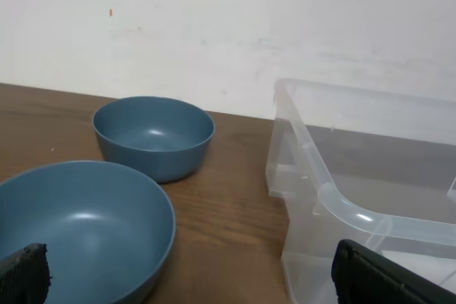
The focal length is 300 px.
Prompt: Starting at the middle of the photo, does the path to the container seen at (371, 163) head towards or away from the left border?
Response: away from

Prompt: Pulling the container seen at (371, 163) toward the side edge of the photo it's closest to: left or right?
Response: right

